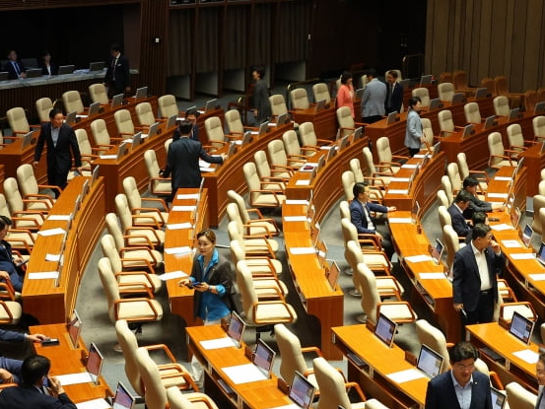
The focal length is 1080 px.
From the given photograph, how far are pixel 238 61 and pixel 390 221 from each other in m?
10.9

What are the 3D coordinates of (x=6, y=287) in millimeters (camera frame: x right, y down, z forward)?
(-2322, 724, 9551)

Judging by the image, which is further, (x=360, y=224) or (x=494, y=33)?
(x=494, y=33)

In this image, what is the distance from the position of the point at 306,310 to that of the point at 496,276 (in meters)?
1.75

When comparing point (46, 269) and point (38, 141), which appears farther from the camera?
point (38, 141)

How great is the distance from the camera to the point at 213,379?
27.1ft

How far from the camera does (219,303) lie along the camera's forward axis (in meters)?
9.38

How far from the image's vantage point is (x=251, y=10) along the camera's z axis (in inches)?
880

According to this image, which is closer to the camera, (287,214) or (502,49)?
(287,214)

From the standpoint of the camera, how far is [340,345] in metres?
8.97

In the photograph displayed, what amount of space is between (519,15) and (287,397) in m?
15.6

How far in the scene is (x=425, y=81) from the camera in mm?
20828

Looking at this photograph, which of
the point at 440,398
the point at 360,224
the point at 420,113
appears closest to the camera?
the point at 440,398

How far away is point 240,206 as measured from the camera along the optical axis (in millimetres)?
12271

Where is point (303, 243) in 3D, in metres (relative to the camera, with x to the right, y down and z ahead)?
(0.32, 0.41, 11.13)

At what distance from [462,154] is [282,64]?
9965 mm

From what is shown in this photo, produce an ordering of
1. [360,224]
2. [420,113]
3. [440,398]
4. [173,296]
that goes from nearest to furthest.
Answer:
[440,398] → [173,296] → [360,224] → [420,113]

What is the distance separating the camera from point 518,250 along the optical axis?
11663 millimetres

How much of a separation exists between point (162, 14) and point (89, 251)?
9.50m

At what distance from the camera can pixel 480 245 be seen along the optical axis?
9.21 metres

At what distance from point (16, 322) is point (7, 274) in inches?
23.8

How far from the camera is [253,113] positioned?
18.0 meters

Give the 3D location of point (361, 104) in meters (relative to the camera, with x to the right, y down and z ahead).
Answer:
(1.47, -1.65, 17.88)
